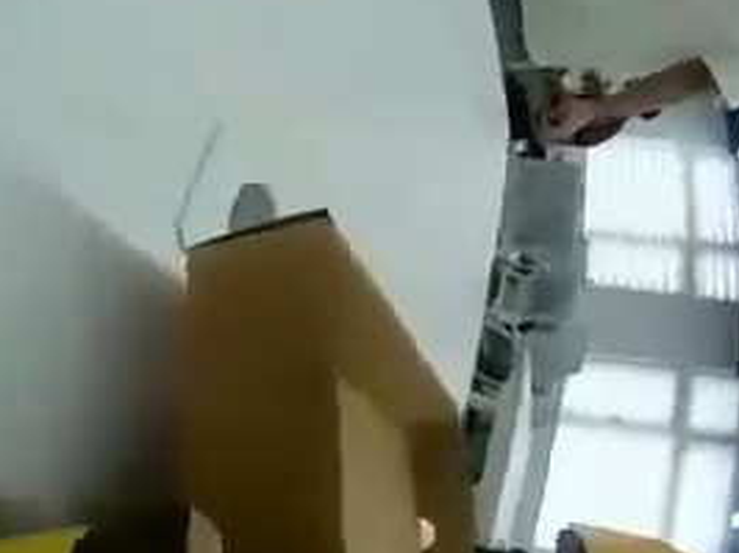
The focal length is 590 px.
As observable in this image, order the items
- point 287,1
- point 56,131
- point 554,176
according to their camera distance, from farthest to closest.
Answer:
point 554,176, point 287,1, point 56,131

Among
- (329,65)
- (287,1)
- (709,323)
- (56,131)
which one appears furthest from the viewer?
(709,323)

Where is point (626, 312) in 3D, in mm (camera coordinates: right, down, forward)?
(2242, 306, 4766)

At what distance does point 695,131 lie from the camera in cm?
505.6

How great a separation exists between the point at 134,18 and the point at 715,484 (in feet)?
17.34

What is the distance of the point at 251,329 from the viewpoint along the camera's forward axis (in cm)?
12.4

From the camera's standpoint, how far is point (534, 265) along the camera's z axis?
13.608 feet

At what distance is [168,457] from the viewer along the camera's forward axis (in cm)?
21.2

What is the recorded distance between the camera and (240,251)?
0.434ft

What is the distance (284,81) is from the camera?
0.27 metres

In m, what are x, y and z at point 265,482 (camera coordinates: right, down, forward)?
(-0.020, 0.040, 0.109)

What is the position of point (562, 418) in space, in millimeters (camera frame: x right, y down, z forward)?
(1621, 1165, 4613)

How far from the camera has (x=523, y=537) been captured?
4.34 m

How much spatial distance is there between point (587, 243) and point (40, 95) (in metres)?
5.29

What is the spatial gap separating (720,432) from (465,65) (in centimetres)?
487.6

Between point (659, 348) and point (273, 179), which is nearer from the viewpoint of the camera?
point (273, 179)

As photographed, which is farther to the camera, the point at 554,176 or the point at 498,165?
the point at 554,176

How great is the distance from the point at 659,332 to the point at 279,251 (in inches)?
204.92

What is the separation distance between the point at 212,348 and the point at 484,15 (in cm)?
76.1

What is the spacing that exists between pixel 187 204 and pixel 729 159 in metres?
6.04

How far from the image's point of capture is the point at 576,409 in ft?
15.11

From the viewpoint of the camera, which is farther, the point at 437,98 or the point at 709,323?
the point at 709,323

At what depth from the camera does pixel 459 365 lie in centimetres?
77.5
